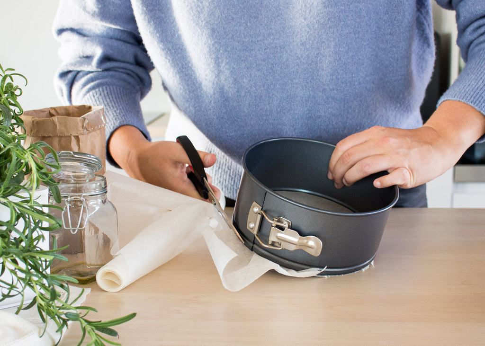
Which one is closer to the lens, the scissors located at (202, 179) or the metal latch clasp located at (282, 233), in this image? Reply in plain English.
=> Of the scissors located at (202, 179) and the metal latch clasp located at (282, 233), the shallower in depth is the metal latch clasp.
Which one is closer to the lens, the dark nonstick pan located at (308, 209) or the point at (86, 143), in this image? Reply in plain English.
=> Of the dark nonstick pan located at (308, 209) and the point at (86, 143), the shallower in depth is the dark nonstick pan located at (308, 209).
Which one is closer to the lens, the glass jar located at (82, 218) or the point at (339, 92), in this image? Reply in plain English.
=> Of the glass jar located at (82, 218) and the point at (339, 92), the shallower in depth is the glass jar located at (82, 218).
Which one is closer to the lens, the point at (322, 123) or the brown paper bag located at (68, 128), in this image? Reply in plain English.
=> Of the point at (322, 123) and the brown paper bag located at (68, 128), the shallower in depth is the brown paper bag located at (68, 128).
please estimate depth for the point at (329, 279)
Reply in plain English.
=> The depth at the point at (329, 279) is 0.779 metres.
